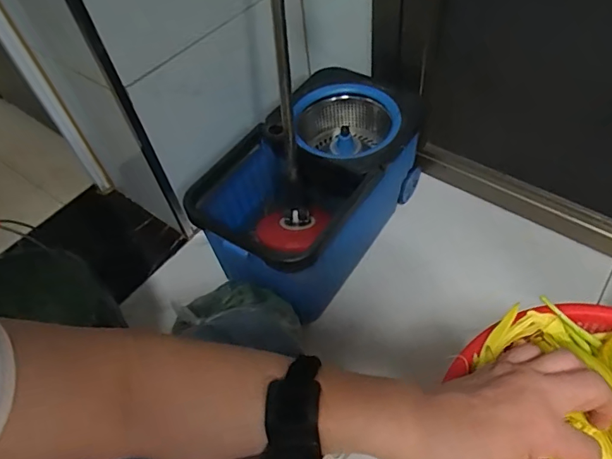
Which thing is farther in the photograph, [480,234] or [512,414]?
[480,234]

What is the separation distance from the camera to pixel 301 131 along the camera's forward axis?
96.6 centimetres

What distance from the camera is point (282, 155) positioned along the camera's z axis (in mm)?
880

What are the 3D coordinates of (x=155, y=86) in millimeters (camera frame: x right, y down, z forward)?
(-305, -292, 1012)

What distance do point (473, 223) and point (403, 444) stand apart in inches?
29.43

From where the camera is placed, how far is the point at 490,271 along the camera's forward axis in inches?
37.78

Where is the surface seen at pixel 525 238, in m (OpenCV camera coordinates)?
(0.444, 0.018, 0.939)

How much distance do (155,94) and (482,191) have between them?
28.36 inches

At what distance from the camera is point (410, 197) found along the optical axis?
1.040 m

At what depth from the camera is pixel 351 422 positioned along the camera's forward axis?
0.316 m

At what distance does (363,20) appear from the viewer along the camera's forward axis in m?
0.895

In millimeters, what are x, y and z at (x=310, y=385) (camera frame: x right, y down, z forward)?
(4, 106, 328)

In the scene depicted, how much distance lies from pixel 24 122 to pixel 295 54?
2.010 ft

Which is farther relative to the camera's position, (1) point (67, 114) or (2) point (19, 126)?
(2) point (19, 126)

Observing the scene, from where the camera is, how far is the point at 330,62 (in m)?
1.001

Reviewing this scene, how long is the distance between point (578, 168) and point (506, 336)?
64.7 cm

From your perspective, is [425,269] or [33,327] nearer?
[33,327]

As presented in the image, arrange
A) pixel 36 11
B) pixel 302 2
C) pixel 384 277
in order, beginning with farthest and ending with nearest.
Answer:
pixel 384 277, pixel 302 2, pixel 36 11

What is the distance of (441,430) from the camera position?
30.2 cm

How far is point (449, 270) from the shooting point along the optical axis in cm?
97.4

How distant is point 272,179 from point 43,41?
0.410 m

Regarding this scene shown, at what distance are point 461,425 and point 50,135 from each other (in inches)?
42.83

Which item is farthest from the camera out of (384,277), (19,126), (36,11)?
(19,126)
